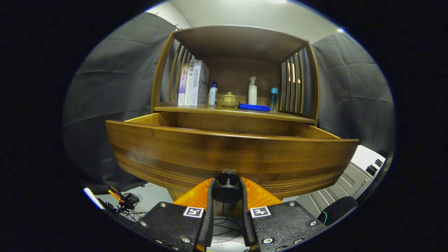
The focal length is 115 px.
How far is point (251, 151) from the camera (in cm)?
14.2
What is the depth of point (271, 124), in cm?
43.2
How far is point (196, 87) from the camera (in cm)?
45.0
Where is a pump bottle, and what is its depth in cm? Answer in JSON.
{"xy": [252, 91], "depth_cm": 53.4}
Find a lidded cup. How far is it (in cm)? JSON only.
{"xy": [229, 99], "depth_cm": 51.6}
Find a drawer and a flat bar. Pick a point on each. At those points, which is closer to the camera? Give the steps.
Drawer: at (231, 154), depth ≈ 14.5 cm
Flat bar: at (255, 107), depth ≈ 47.8 cm
Comparison: 14.5 < 47.8
Closer to the camera: drawer
